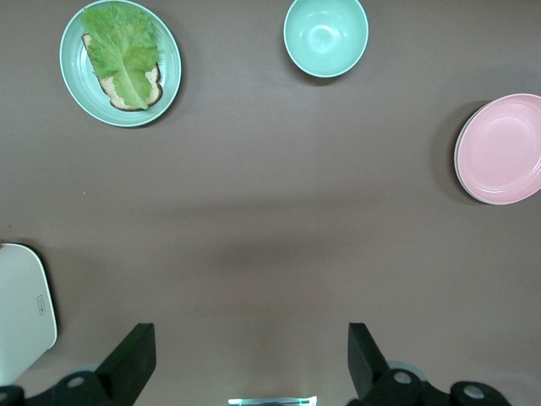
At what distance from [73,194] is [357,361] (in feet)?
2.092

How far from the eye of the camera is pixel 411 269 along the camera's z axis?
66.1 cm

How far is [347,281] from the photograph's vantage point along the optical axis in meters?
0.663

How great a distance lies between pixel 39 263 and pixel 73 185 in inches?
6.69

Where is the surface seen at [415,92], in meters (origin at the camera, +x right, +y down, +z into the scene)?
(0.256, -0.205, 0.586)

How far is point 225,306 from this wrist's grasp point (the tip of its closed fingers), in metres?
0.533

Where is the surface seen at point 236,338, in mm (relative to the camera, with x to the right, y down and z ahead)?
(-78, 278, 687)

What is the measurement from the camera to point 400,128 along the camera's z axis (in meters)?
0.599

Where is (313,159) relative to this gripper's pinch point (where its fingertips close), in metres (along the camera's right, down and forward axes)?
(0.084, -0.150, 0.444)

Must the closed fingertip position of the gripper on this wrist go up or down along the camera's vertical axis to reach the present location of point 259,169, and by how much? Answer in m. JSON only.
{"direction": "up", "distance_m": 0.131}

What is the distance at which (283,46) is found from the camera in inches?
22.21

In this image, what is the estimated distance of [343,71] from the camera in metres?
0.536

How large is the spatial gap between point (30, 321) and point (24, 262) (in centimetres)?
10.8

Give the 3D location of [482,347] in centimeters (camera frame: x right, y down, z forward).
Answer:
(45.4, 30.5, 70.5)

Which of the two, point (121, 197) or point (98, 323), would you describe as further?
point (98, 323)

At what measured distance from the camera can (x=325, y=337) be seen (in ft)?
2.268

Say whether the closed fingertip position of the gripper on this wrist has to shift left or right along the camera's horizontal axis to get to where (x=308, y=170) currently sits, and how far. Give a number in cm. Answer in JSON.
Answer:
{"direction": "right", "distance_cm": 7.7}

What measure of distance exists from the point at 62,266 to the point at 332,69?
633 millimetres

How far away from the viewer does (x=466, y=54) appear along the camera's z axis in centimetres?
57.3

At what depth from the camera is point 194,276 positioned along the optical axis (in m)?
0.654

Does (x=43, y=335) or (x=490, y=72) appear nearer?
(x=490, y=72)

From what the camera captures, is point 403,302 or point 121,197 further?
point 403,302

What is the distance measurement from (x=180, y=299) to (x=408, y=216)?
19.05 inches

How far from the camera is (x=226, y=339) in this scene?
68.7 cm

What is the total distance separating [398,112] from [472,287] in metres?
0.393
